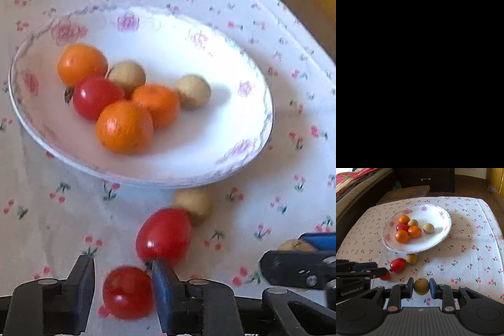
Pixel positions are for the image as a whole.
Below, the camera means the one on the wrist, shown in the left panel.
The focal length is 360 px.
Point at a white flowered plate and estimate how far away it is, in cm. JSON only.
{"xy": [242, 142], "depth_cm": 23.3}
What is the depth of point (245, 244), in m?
0.221
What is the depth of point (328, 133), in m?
0.285
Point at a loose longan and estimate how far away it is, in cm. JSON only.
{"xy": [193, 204], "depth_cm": 20.9}
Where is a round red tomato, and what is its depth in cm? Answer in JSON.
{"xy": [127, 292], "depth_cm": 17.0}
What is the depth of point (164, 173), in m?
0.228
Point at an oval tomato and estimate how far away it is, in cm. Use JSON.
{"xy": [164, 233], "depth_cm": 19.2}
